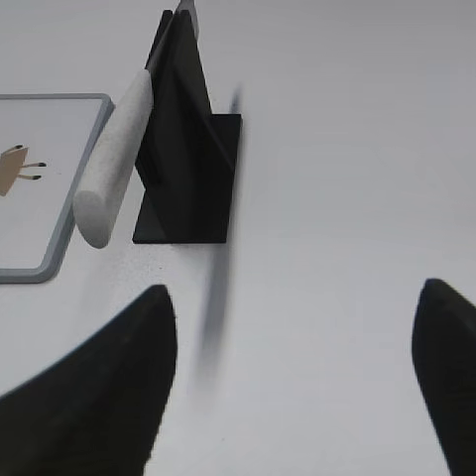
To keep the handle in the shot while discarding one half, right or left, which half goes? Right.
Was the camera aimed too far left to have the handle centred? No.
